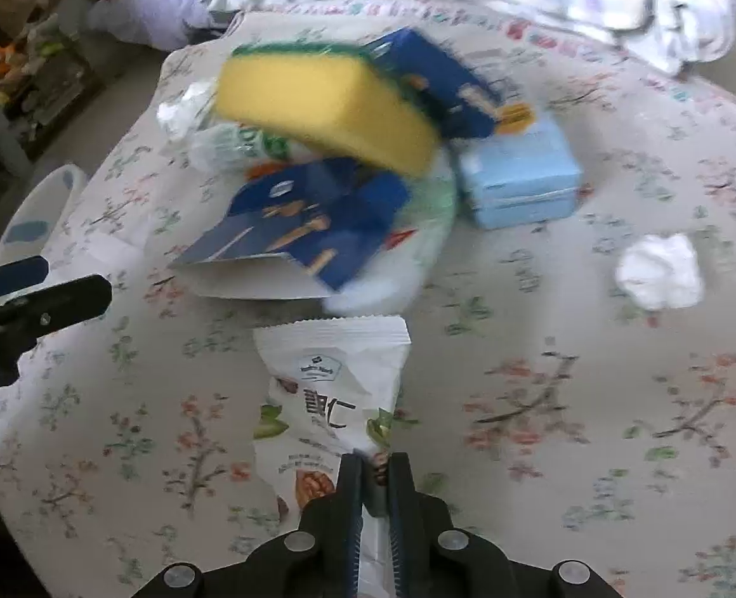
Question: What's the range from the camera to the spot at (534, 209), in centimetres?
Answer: 17.3 cm

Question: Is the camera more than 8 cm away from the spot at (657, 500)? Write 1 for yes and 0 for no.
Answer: 1

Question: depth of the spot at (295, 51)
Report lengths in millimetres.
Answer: 107 mm

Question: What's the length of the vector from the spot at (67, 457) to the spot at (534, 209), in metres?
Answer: 0.305 m

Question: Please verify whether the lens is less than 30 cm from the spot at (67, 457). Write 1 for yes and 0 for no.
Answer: 1

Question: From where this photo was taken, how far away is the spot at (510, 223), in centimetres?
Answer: 18.3 cm

